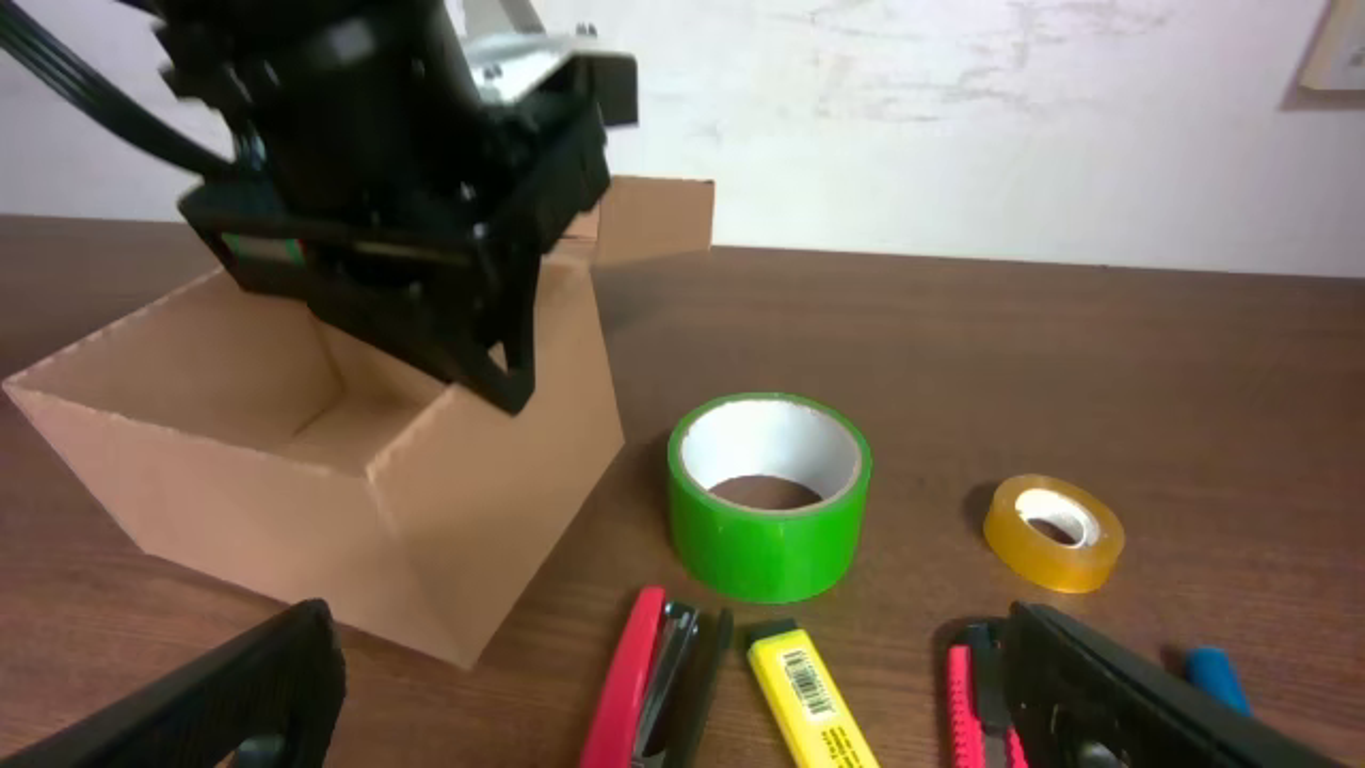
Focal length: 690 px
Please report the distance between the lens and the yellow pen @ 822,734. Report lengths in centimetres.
About 23.2 cm from the camera.
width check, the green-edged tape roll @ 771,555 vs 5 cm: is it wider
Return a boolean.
True
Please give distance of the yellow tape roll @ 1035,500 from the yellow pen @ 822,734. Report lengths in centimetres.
Roughly 16.4 cm.
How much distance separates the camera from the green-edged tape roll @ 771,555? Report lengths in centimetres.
Approximately 28.0 cm.
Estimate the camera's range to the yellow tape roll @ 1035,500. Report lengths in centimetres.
It's 32.5 cm away.
